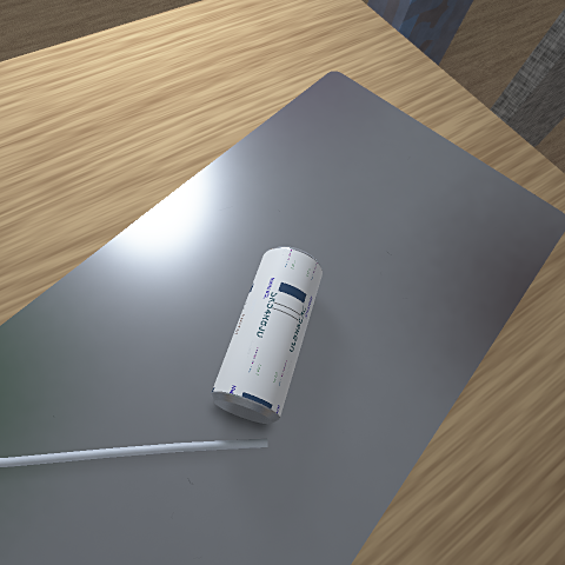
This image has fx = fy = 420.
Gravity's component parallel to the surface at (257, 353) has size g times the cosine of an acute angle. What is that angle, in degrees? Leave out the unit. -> 81
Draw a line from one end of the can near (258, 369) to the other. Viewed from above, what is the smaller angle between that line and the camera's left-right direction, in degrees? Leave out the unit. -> 73
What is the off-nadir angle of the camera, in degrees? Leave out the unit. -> 28
